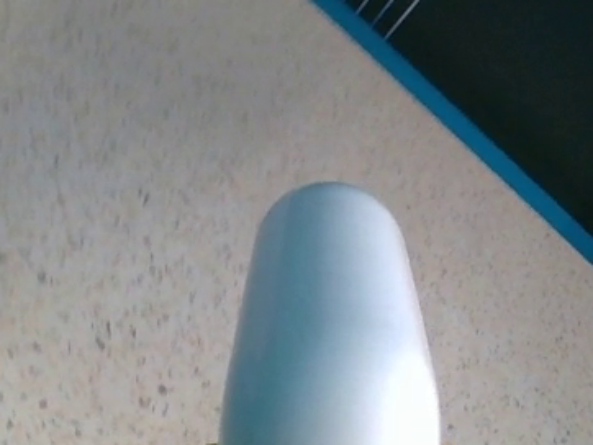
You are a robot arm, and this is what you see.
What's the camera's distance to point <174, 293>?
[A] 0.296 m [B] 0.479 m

A

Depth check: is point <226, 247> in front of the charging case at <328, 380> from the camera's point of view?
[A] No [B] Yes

A

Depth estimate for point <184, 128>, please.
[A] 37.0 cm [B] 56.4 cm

A

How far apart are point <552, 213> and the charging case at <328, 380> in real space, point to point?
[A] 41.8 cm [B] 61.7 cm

B

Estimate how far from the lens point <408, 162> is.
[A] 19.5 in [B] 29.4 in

A

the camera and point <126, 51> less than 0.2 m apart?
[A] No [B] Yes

A

